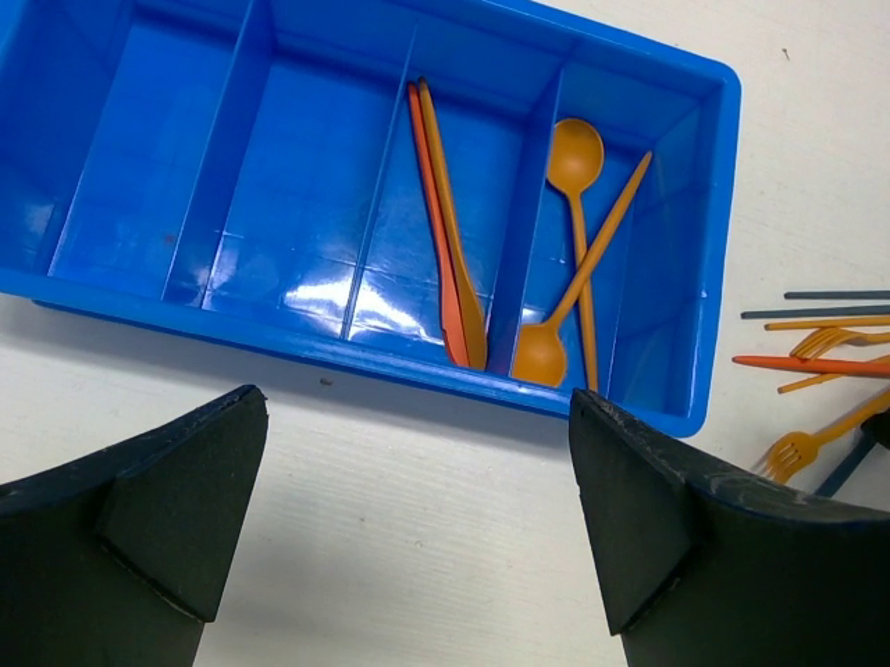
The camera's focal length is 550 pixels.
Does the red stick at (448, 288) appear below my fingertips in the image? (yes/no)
no
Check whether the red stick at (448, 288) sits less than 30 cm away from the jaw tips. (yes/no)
yes
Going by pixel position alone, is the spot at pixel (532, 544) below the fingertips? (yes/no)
yes
